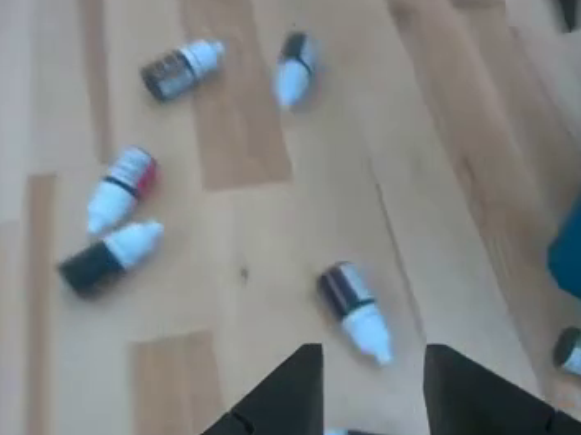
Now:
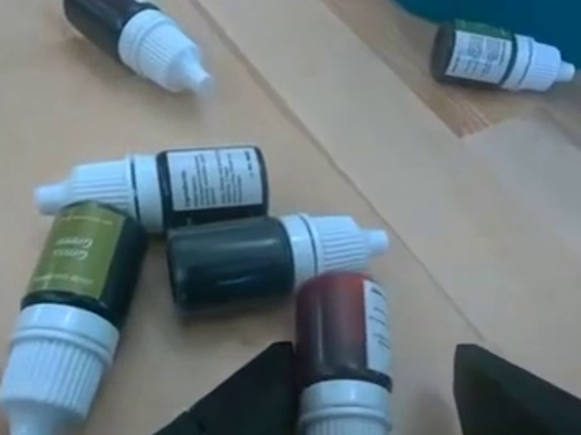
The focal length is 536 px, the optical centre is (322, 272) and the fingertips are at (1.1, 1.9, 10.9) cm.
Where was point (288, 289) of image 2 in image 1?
out of view
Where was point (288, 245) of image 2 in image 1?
out of view
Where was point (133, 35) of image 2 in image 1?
[353, 320]
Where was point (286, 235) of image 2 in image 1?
out of view
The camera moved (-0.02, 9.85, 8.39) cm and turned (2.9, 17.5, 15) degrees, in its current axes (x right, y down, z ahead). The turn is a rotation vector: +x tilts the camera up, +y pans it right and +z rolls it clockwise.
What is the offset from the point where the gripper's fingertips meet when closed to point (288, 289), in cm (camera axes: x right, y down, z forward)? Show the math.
Same point in image 1: out of view, so can't triangulate
Depth by eye ≈ 10.8 cm
Right of the camera = (x - centre x) · depth / focal length = (288 - 322) · 10.8 / 536 = -0.7 cm
Down from the camera = (y - centre y) · depth / focal length = (289 - 272) · 10.8 / 536 = 0.3 cm
From the fingertips = (right, down, depth) - fingertips = (-0.7, 0.3, 10.8) - (1.1, 1.9, 10.9) = (-1.8, -1.6, -0.1) cm
Between the fingers? maybe
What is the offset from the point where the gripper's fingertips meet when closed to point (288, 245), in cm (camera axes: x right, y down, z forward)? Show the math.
Same point in image 1: out of view, so can't triangulate
Depth by eye ≈ 10.6 cm
Right of the camera = (x - centre x) · depth / focal length = (288 - 322) · 10.6 / 536 = -0.7 cm
Down from the camera = (y - centre y) · depth / focal length = (245 - 272) · 10.6 / 536 = -0.5 cm
From the fingertips = (right, down, depth) - fingertips = (-0.7, -0.5, 10.6) - (1.1, 1.9, 10.9) = (-1.8, -2.4, -0.3) cm
Between the fingers? no
